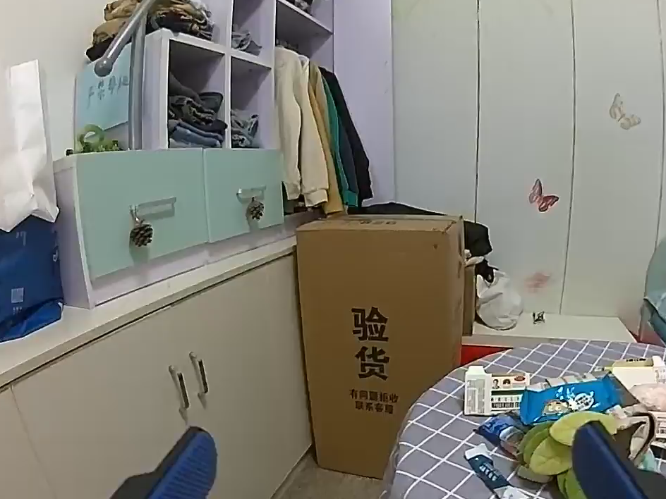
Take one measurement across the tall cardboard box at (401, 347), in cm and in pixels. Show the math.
Real size ≈ 46.2 cm
Edges: (304, 347), (460, 347)
Size in pixels = 460 - 304 = 156 px
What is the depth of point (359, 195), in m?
1.472
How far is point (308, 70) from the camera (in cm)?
130.5
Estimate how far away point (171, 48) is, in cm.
80.4
